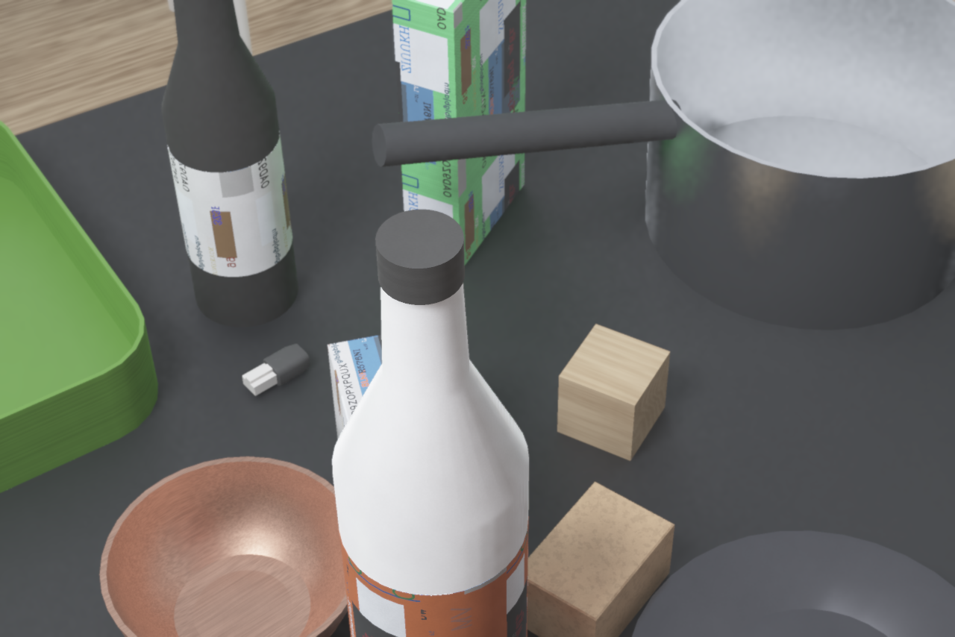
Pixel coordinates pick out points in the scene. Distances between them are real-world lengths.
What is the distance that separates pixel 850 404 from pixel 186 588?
0.367m

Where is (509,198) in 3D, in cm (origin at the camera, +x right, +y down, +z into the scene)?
(2.0, -7.4, 104.0)

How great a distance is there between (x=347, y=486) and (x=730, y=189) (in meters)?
0.357

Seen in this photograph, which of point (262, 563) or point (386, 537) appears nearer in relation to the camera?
point (386, 537)

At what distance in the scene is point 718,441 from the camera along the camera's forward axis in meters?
0.906

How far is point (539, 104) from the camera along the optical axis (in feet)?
3.657

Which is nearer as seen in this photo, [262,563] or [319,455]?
[262,563]

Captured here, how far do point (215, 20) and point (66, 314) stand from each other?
0.736ft

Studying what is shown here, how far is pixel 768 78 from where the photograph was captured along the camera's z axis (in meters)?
1.075

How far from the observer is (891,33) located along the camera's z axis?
40.66 inches

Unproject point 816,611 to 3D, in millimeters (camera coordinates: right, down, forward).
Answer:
(164, 142, 823)

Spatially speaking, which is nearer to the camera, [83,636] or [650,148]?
[83,636]

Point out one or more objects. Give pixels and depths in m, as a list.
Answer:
- box (597, 567): 0.799 m
- bottle (430, 461): 0.618 m

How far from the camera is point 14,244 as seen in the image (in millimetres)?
1020

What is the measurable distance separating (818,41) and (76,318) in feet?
1.578

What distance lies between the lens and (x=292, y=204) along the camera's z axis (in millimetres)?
1047

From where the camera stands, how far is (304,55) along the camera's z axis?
1.156 m

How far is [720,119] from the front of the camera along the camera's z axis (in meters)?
1.085
